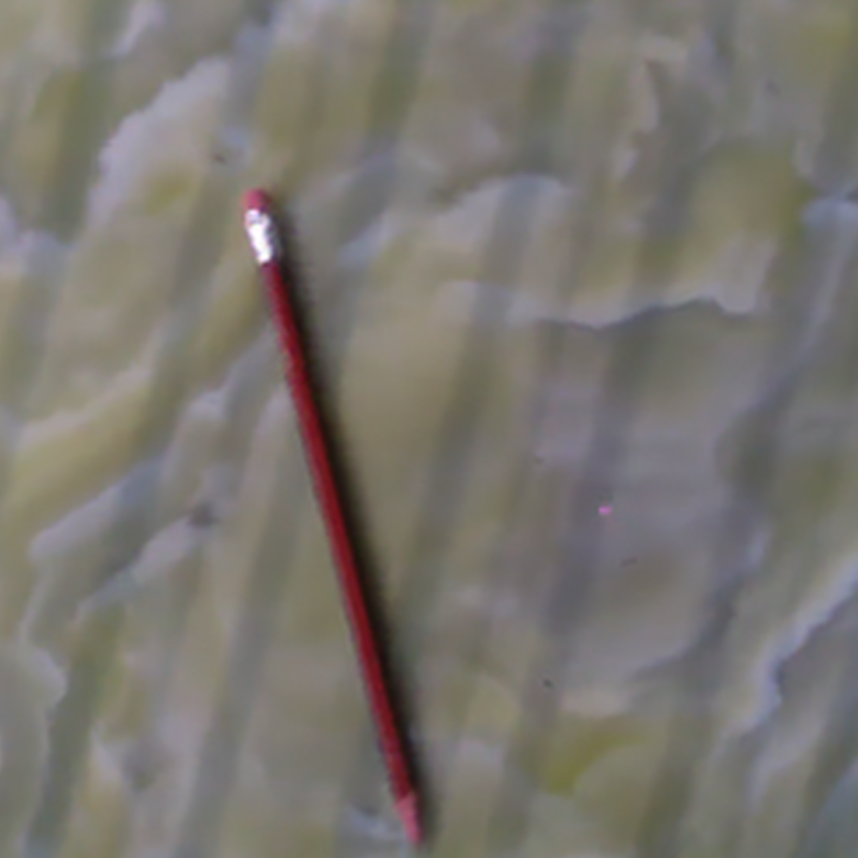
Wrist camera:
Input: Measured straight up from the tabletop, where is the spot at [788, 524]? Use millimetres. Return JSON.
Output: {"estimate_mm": 0}
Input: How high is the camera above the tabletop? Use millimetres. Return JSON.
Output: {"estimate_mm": 421}
